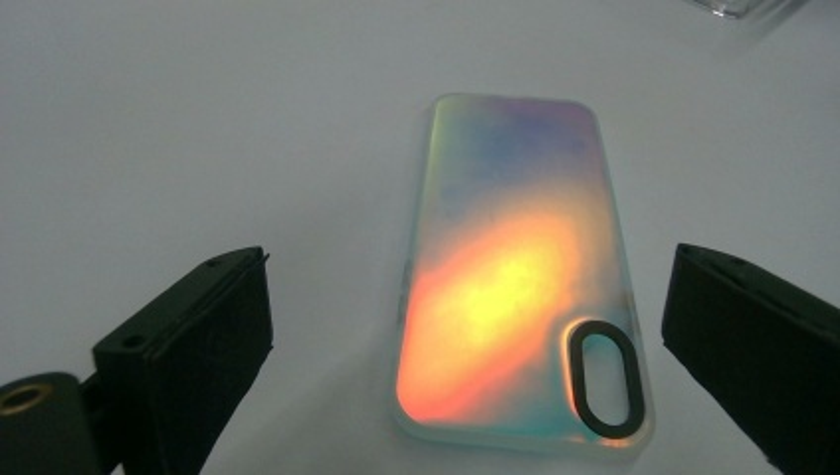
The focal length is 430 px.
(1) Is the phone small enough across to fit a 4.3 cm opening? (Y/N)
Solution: N.
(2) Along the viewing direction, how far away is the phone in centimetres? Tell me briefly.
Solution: Its depth is about 14.2 cm.
